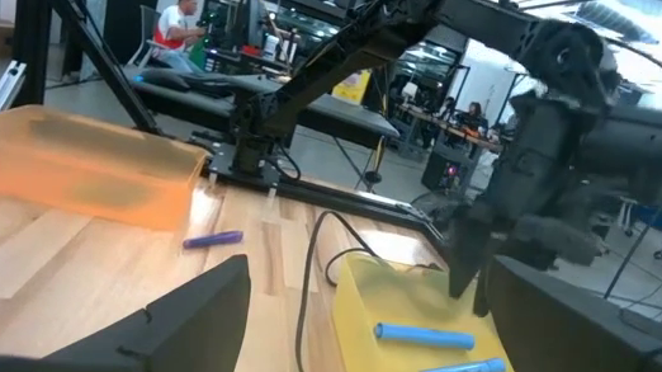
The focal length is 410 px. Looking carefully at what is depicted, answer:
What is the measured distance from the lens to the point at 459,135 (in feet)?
16.585

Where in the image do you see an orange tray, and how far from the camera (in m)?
[71,163], 0.466 m

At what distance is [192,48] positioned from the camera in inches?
180.16

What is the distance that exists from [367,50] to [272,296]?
1.122 feet

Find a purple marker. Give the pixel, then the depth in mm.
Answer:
(212,240), 510 mm

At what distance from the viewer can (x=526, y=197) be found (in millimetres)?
371

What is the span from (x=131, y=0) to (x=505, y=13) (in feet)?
17.869

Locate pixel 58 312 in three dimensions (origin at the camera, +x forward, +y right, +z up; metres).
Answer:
(0.325, -0.220, -0.103)

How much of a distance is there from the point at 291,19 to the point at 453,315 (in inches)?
180.73

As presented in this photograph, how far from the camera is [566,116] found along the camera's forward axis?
14.65 inches

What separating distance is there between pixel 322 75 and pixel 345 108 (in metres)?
0.612

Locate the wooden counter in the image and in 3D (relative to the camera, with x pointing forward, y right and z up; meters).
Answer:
[46, 264], at (0.376, -0.265, -0.073)

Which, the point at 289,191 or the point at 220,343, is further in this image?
the point at 289,191

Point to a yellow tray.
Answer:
(368, 291)

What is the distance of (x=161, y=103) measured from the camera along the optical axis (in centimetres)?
103.5

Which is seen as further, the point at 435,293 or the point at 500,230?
the point at 435,293

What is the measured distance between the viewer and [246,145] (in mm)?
736

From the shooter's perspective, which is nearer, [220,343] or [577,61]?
[220,343]

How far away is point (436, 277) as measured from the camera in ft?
1.588

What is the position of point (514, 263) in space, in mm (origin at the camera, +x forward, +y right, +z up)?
(100, 45, -19)

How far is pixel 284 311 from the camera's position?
1.395 feet
